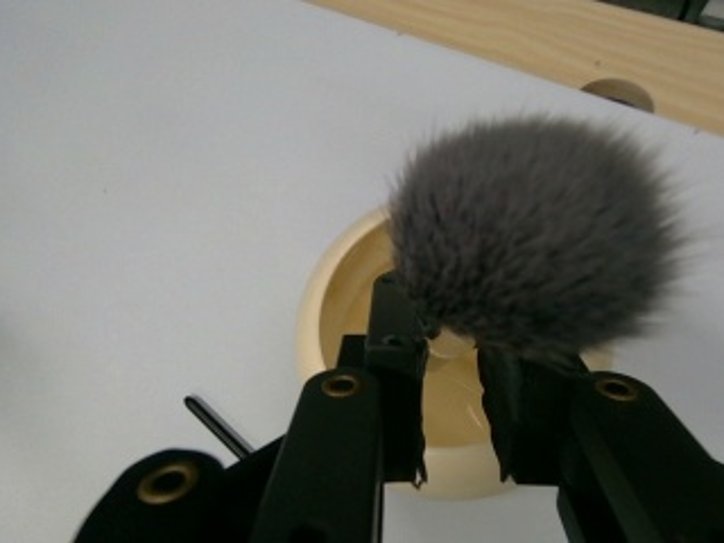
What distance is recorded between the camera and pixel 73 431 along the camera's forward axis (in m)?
0.282

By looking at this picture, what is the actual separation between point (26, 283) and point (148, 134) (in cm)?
12.7

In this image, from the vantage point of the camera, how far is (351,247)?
0.167 metres

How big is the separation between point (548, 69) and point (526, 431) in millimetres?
310

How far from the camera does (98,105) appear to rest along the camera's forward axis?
0.391 m

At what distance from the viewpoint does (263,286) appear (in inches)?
11.17

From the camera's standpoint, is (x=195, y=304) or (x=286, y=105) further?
(x=286, y=105)

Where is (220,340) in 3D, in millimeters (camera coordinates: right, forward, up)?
(-77, 278, -38)

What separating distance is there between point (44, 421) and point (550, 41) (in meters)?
0.394

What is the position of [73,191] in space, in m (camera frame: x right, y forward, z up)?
(-0.201, 0.359, 0.056)

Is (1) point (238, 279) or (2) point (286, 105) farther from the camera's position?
(2) point (286, 105)

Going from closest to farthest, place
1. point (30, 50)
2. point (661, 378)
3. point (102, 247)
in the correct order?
1. point (661, 378)
2. point (102, 247)
3. point (30, 50)

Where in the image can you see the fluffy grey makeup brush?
(537, 231)

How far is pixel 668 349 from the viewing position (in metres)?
0.213

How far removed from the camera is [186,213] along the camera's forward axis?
32.2 centimetres

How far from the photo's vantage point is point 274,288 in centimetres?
28.1

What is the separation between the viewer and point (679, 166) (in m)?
0.245

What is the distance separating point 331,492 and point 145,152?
0.353 metres
